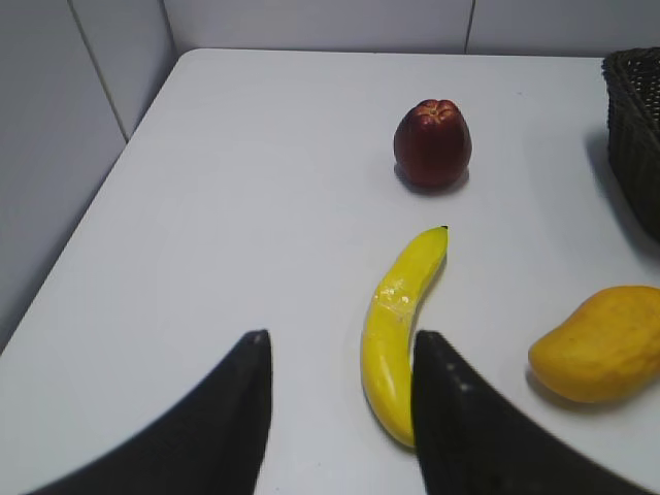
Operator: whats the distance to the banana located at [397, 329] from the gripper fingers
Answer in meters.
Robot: approx. 0.262 meters
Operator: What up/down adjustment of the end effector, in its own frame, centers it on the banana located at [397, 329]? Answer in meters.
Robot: down by 0.127 meters
